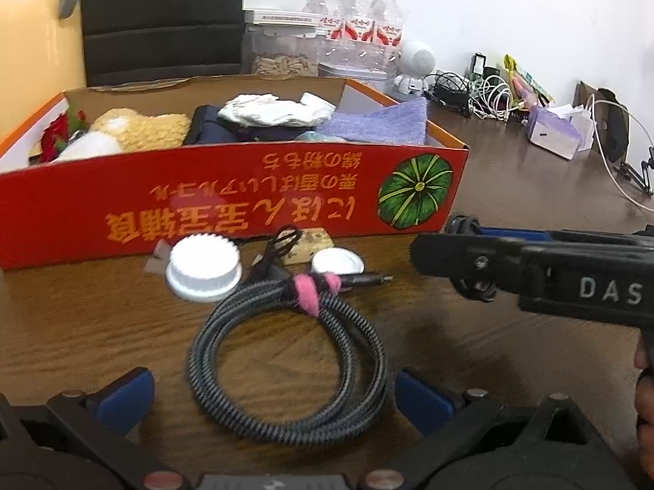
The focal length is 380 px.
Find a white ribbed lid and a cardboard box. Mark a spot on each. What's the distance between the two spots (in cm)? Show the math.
White ribbed lid: pixel (202, 271), depth ≈ 19.5 cm
Cardboard box: pixel (53, 212), depth ≈ 19.1 cm
Offset across the image ≈ 9.7 cm
Depth offset = 19.5 − 19.1 = 0.4 cm
Distance = √(offset across the image² + depth offset²) = √(9.7² + 0.4²) = 9.7 cm
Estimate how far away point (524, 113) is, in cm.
68.3
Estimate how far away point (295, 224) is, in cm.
23.9
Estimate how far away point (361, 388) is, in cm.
16.5
